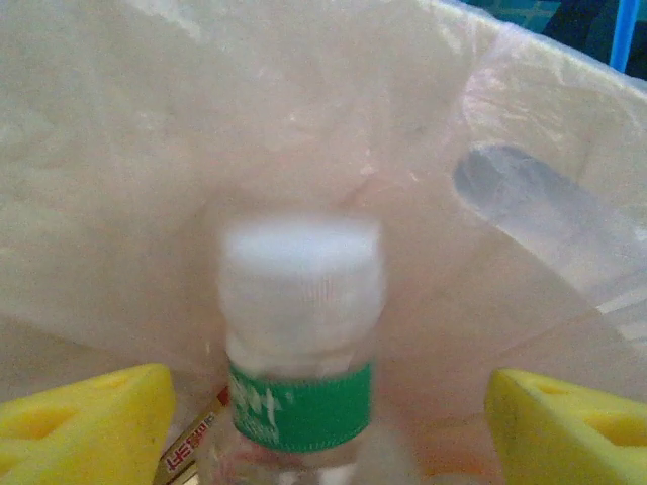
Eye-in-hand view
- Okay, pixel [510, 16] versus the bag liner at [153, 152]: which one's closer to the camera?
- the bag liner at [153, 152]
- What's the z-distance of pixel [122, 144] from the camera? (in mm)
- approximately 111 mm
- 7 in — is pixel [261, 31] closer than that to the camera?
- yes
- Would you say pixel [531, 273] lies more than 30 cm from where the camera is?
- no
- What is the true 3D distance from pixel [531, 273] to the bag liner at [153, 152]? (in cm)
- approximately 12.5 cm
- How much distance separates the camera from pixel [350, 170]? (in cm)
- approximately 13.3 cm
